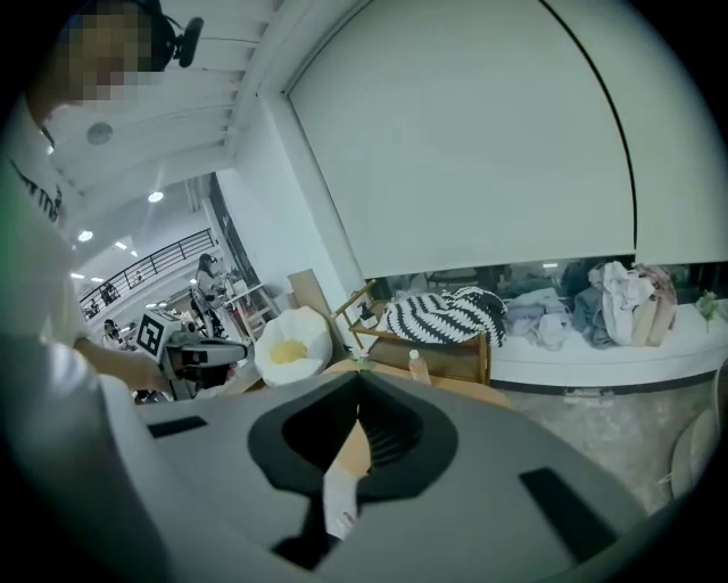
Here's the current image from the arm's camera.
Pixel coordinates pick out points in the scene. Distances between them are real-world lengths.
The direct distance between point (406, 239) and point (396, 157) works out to 496 millimeters.
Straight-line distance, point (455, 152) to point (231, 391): 2728 millimeters.
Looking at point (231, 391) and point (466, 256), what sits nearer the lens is point (466, 256).
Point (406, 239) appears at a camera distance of 1057 millimeters.
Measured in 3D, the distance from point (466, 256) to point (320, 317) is 1412 millimeters.
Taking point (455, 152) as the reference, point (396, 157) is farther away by 192 millimeters.
